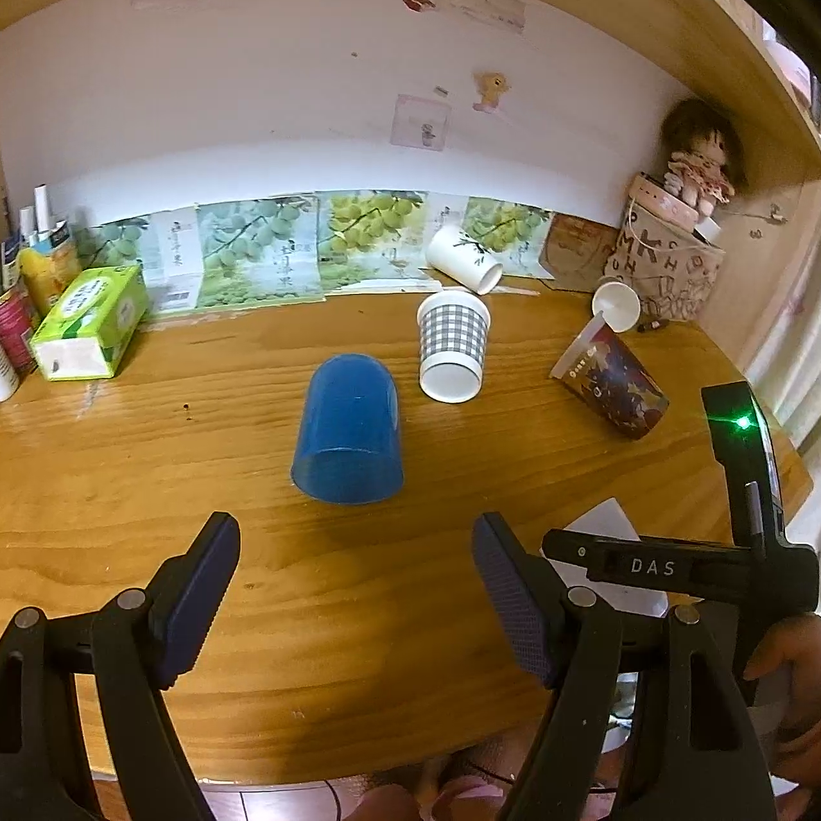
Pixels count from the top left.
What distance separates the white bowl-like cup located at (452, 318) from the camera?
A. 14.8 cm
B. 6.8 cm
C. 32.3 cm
C. 32.3 cm
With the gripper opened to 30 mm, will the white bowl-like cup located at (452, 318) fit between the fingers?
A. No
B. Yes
A. No
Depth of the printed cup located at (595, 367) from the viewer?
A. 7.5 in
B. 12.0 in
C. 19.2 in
B. 12.0 in
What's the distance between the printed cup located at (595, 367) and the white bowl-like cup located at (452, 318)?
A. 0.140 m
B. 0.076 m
A. 0.140 m
